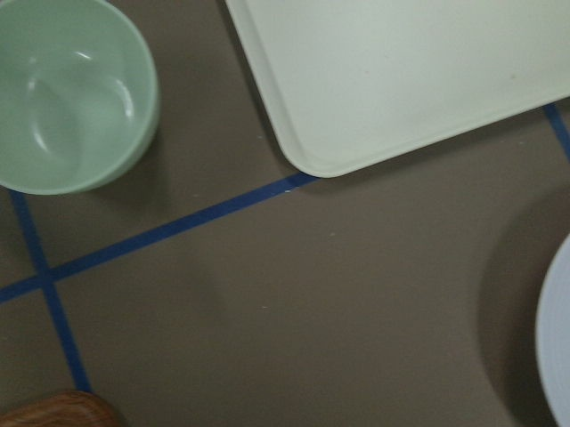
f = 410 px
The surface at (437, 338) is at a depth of 29.4 centimetres.
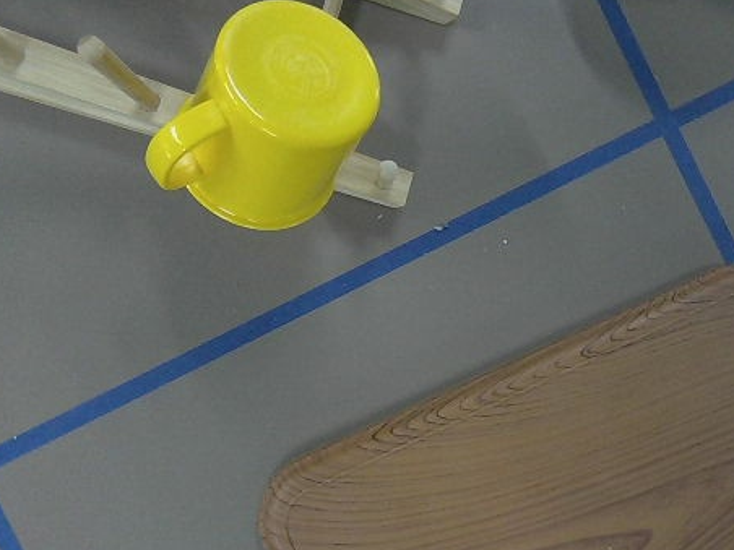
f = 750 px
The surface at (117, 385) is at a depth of 38.5 centimetres.
